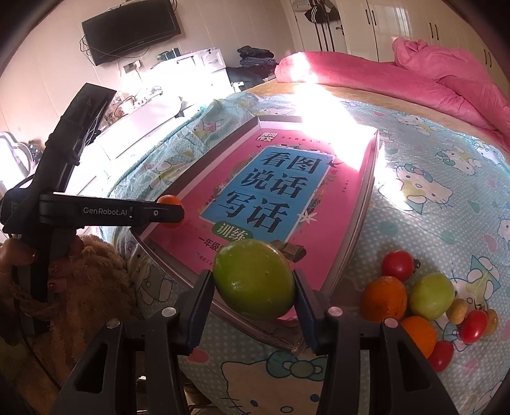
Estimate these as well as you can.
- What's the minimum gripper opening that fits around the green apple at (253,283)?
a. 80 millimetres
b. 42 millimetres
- b. 42 millimetres
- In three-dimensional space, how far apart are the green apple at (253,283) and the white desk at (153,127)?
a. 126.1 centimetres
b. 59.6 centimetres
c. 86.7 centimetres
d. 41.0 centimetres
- a. 126.1 centimetres
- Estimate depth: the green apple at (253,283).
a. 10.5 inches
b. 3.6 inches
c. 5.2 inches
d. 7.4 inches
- b. 3.6 inches
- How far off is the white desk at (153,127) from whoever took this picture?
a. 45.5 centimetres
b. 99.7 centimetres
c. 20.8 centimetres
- b. 99.7 centimetres
